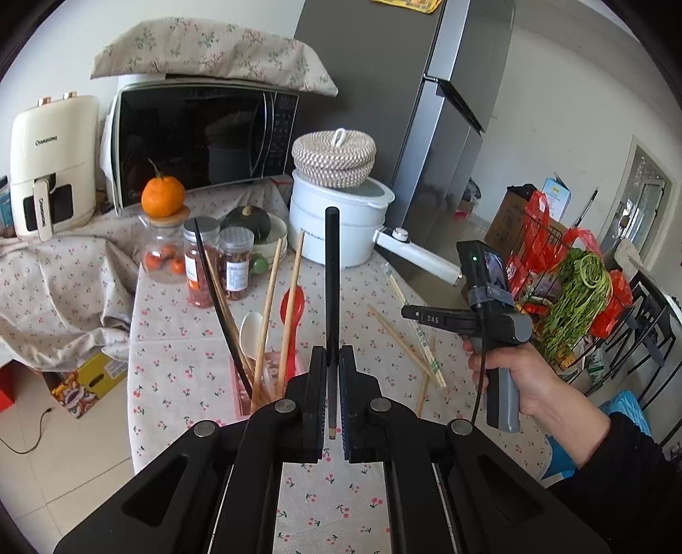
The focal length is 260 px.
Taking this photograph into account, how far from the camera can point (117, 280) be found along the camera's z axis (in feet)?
1.397

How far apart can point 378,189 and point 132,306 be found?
0.662 meters

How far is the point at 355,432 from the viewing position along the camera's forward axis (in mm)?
69

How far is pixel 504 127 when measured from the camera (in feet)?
6.598

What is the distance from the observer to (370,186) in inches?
23.28

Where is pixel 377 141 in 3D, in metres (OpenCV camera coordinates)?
(0.128, -0.421, 0.660)

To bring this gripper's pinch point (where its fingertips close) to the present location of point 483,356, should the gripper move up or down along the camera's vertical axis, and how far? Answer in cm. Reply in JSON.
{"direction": "down", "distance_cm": 3.9}

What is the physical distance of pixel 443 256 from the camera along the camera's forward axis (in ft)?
5.361

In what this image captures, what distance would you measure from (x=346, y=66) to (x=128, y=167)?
679 millimetres

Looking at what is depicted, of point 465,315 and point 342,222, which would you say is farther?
point 342,222

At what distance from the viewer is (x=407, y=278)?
119.3cm

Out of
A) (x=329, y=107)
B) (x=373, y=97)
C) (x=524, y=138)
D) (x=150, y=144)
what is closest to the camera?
(x=150, y=144)

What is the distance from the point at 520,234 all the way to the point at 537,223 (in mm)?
621

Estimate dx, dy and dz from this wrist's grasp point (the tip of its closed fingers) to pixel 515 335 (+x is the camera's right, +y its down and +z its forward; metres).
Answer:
(0.186, 0.014, 0.086)

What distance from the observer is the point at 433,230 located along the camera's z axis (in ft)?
3.673

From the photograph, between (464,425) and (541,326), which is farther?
(541,326)

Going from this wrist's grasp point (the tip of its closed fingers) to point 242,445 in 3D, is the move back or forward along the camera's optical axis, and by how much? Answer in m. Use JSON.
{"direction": "back", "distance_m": 0.072}

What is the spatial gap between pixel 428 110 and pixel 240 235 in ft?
1.856

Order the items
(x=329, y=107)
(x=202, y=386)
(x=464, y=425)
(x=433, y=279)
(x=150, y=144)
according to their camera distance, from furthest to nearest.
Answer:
(x=433, y=279)
(x=329, y=107)
(x=150, y=144)
(x=202, y=386)
(x=464, y=425)

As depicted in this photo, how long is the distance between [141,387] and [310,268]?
0.421m

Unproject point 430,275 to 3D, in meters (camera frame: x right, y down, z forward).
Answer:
(0.538, -0.067, 1.375)

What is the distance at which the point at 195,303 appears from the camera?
16.08 inches

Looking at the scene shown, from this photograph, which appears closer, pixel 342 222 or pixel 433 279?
pixel 342 222

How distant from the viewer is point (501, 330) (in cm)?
22.6

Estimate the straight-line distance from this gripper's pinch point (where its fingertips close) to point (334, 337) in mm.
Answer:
9

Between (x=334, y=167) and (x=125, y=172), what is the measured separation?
1.349ft

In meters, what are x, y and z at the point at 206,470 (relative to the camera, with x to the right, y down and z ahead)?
(-0.032, 0.047, 0.049)
